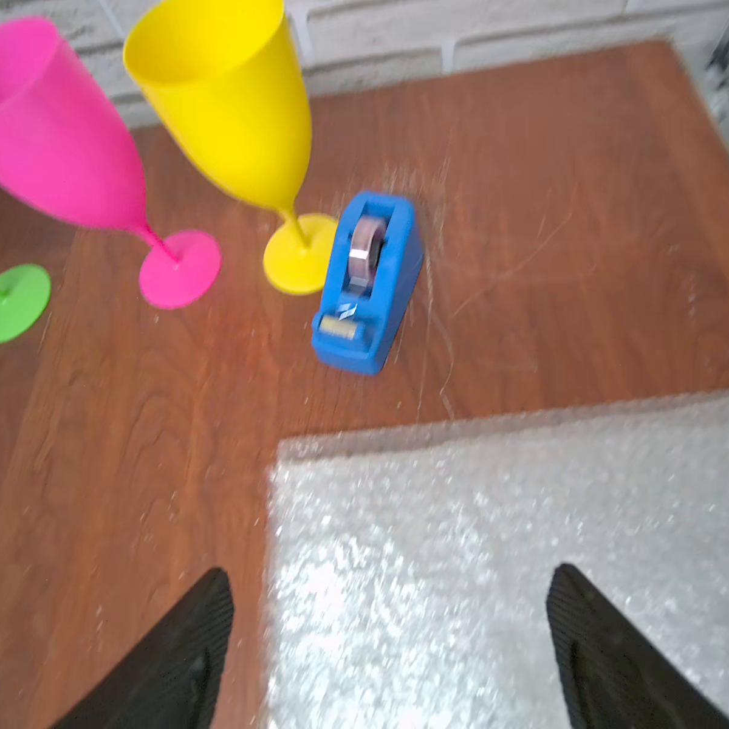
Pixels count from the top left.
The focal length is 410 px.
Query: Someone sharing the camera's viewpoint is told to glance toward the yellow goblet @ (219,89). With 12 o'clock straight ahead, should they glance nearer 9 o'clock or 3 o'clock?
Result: 9 o'clock
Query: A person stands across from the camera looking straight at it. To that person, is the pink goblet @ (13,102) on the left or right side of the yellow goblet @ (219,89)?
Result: right
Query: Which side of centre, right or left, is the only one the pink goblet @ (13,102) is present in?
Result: left
